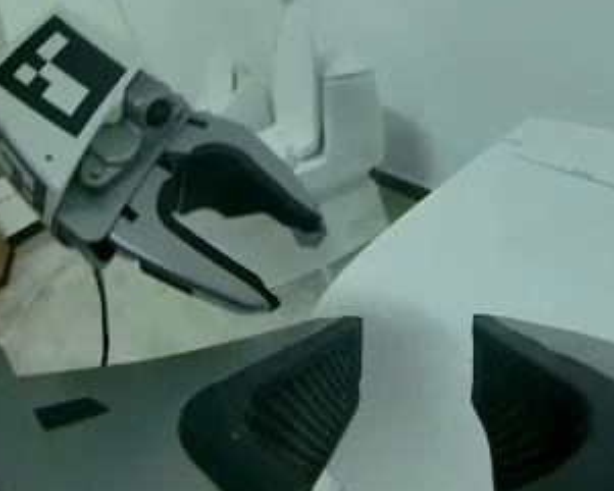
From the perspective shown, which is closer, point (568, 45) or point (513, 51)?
point (568, 45)

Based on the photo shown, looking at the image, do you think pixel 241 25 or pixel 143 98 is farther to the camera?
pixel 241 25

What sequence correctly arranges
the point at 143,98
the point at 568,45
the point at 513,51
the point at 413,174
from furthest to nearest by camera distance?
the point at 413,174, the point at 513,51, the point at 568,45, the point at 143,98

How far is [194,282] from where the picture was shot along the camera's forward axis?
0.552 ft

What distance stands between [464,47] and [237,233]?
2.694 feet

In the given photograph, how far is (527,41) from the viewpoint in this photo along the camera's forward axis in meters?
0.466

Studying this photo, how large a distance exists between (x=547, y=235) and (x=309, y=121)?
0.683m

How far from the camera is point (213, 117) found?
0.676 ft

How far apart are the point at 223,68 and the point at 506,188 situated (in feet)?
5.664

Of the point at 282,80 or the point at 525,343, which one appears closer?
the point at 525,343

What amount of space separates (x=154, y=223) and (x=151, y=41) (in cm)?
236.7

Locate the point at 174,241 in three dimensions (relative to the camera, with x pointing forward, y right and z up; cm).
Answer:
(17.0, -6.9, 0.0)

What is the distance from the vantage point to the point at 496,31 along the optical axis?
1.690 feet

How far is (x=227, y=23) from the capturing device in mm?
1945

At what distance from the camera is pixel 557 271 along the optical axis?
0.916ft

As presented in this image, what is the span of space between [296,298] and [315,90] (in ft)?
2.043

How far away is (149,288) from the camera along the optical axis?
49.82 inches

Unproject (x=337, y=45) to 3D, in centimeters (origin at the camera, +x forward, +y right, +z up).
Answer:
(108.3, 7.8, 78.9)

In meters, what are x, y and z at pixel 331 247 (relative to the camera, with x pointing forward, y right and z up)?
(1.048, 0.078, -0.008)

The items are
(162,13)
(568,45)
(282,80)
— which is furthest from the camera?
(162,13)

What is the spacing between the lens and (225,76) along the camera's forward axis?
1627 millimetres

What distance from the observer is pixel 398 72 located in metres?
0.882

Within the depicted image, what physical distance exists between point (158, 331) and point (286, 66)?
952 millimetres
